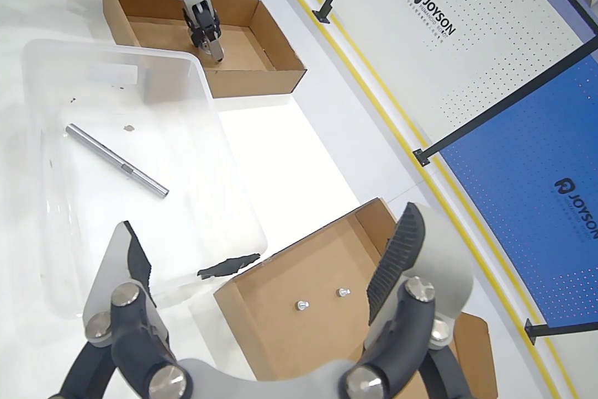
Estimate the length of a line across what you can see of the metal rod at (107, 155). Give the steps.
Real span: about 15.4 cm
Edges: (66, 126), (166, 196)
Span in pixels = sqrt((166 - 66)^2 + (196 - 126)^2) = 122 px
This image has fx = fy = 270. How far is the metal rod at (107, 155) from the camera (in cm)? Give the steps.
Depth = focal length * real span / span in pixels = 270 * 15.4 / 122 = 34.1 cm
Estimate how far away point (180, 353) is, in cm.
29.5
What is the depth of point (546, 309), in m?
1.477
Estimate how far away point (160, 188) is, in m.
0.359
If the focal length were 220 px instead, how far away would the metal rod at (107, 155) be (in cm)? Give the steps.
Depth = focal length * real span / span in pixels = 220 * 15.4 / 122 = 27.8 cm
